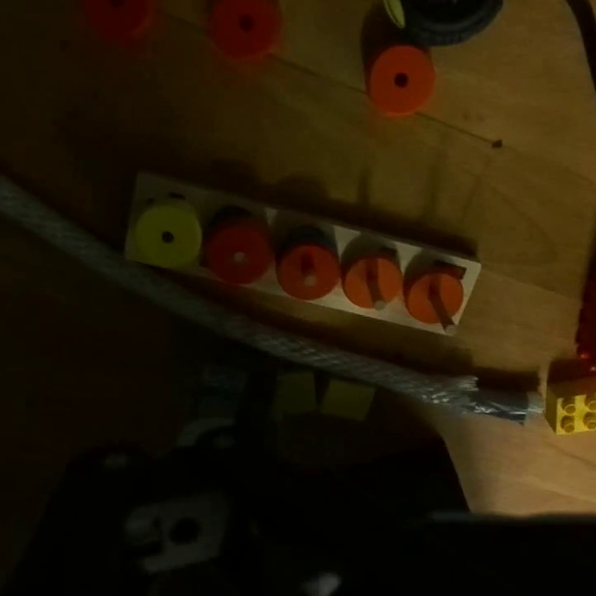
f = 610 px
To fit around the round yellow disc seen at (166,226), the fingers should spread 37 millimetres.
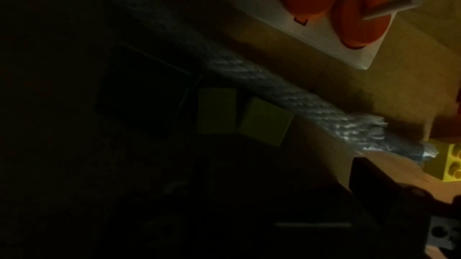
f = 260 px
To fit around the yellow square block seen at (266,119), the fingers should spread 33 millimetres.
